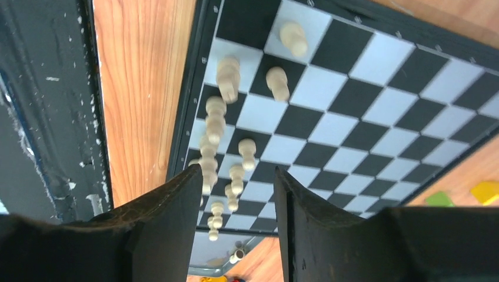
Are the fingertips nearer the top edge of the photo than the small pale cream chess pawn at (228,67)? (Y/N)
N.
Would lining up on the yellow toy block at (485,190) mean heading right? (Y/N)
Y
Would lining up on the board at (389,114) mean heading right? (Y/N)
Y
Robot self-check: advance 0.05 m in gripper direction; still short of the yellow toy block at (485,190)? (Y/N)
Y
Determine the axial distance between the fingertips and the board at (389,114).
I'd say 3.2 in.
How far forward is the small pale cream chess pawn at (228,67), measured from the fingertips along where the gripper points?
The small pale cream chess pawn at (228,67): 2.5 in.
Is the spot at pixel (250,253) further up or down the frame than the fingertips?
In the frame, the spot at pixel (250,253) appears further down.
